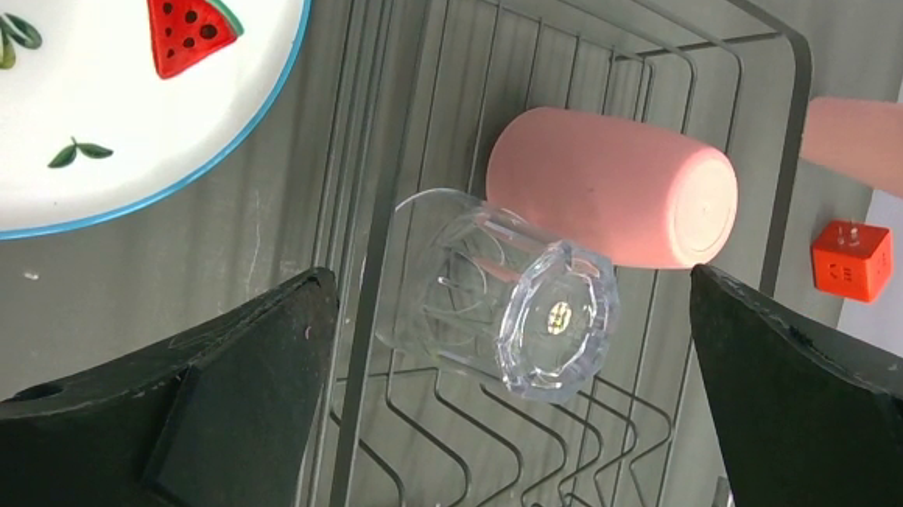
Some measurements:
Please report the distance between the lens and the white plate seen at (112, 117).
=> Depth: 22.0 centimeters.
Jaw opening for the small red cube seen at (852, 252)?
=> Roughly 8.2 centimeters.
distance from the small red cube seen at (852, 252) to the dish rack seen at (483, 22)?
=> approx 49.5 centimeters
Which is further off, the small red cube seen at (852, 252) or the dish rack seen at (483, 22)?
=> Probably the small red cube.
